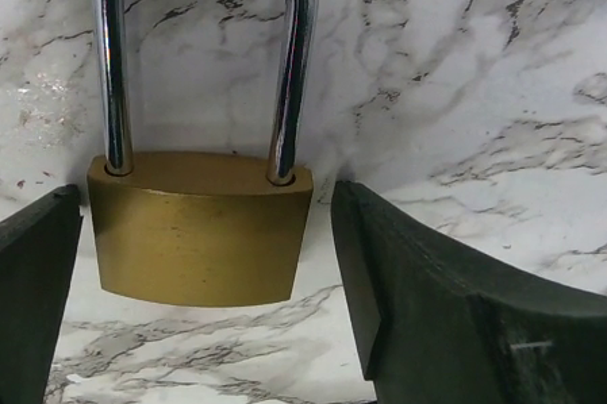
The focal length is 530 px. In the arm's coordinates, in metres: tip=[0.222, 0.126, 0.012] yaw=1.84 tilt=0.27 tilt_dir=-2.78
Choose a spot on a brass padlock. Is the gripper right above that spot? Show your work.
Brass padlock: at (198, 229)
Going straight down, the gripper lands at: (210, 197)
Error right in the image ~ -0.002 m
Error up in the image ~ 0.004 m
Image right, in the arm's axes = (cos(yaw), sin(yaw)) = (cos(1.84), sin(1.84)) = (-0.266, 0.964)
Image up, in the arm's axes = (-sin(yaw), cos(yaw)) = (-0.964, -0.266)
Move = error right * image right + error up * image up = -0.002 * (-0.266, 0.964) + 0.004 * (-0.964, -0.266) = (-0.003, -0.003) m
New position = tip + move = (0.222, 0.126) + (-0.003, -0.003) = (0.219, 0.123) m
Length of the move = sqrt((-0.003)**2 + (-0.003)**2) = 0.004 m
Lined up (within 0.02 m)? 0.004 < 0.02, so yes
